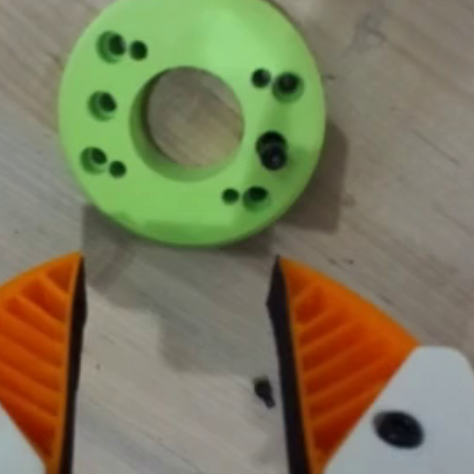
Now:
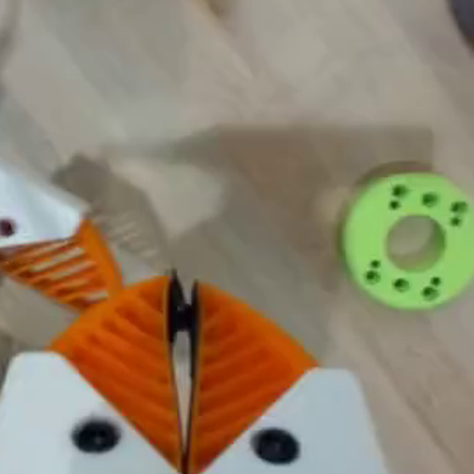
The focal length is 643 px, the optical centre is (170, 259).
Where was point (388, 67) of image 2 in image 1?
out of view
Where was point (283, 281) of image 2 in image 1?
[86, 209]
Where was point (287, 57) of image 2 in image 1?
out of view
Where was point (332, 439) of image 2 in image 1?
on the gripper
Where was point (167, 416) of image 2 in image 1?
on the gripper
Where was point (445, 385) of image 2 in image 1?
[429, 294]
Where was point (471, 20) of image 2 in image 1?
out of view
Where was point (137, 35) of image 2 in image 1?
out of view
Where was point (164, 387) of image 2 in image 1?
on the gripper
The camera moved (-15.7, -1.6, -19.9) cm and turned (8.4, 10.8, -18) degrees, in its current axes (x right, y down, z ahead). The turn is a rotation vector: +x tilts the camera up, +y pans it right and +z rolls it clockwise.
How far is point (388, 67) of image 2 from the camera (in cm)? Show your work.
Same point in image 1: out of view, so can't triangulate
Depth by eye: about 41.4 cm
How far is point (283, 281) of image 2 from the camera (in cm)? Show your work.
Same point in image 1: (86, 209)
Lens distortion: small
With the camera's turn undone = (86, 209) rotated by (-8.4, -10.8, 18) degrees = (-34, 258)
Disparity in x = -34 - 283 = -317 px
Pixels from centre = -34 - 170 = -204 px
Depth = (focal length * move right - pixels from centre * move ahead) / disparity = (643 * (-15.7) - (-204) * (-19.9)) / (-317) = (-10095.1 - 4059.6) / (-317) = -14154.7 / (-317) = 44.7 cm
